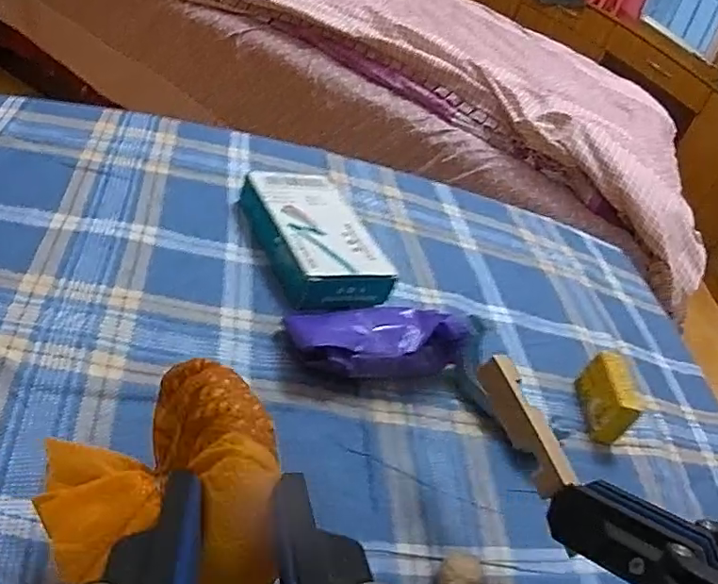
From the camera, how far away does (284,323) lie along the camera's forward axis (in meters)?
0.235

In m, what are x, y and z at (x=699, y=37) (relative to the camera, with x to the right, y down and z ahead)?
(2.165, -1.561, 2.867)

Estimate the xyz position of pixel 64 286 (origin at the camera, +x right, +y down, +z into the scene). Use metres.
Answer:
(-0.120, -0.004, 0.216)

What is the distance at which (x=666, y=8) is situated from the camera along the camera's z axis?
289.1 cm

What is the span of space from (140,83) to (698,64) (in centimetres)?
309.3

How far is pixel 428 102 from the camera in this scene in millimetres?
944

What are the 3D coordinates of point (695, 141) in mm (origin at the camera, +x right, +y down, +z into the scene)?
(1822, -812, 2635)

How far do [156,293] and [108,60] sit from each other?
1.194 meters

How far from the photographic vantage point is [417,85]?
95.5cm

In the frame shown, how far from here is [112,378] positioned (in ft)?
0.631

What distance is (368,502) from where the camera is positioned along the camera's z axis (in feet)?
0.647

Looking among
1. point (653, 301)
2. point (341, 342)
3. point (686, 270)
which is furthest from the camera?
point (686, 270)

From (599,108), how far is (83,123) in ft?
4.323

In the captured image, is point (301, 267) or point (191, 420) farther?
point (301, 267)

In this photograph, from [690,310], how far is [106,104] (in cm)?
220.1

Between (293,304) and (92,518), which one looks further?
(293,304)

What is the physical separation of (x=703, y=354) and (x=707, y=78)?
5.307 feet

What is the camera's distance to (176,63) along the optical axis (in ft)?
3.586

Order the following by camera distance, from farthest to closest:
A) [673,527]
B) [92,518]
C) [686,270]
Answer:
[686,270]
[673,527]
[92,518]

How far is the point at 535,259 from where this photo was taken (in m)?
0.401

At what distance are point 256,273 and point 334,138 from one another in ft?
2.502

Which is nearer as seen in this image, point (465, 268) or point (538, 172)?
point (465, 268)

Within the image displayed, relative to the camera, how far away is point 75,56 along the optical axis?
4.031ft
